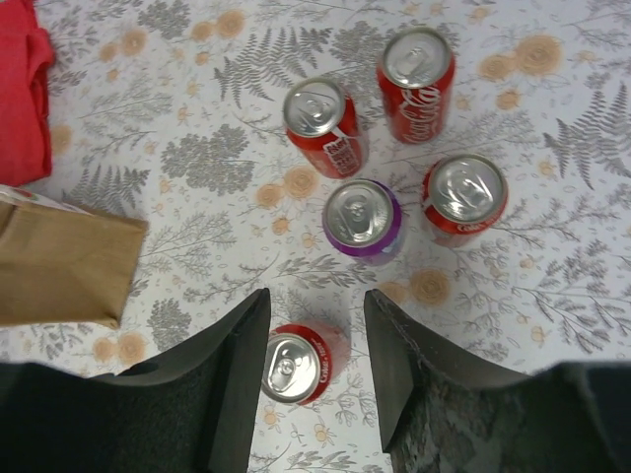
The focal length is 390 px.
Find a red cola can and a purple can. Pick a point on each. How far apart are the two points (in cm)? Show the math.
Red cola can: at (465, 187), depth ~ 28.6 cm
Purple can: at (362, 217), depth ~ 30.2 cm
Difference across the image ~ 7.8 cm
Depth difference = 30.2 - 28.6 = 1.6 cm
Total distance = sqrt(difference across the image**2 + depth difference**2) = sqrt(7.8**2 + 1.6**2) = 8.0 cm
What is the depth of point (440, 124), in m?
0.375
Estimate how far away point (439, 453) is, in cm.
6.3
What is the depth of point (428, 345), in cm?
8.9
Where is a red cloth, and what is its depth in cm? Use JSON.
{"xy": [27, 54], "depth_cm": 54.6}
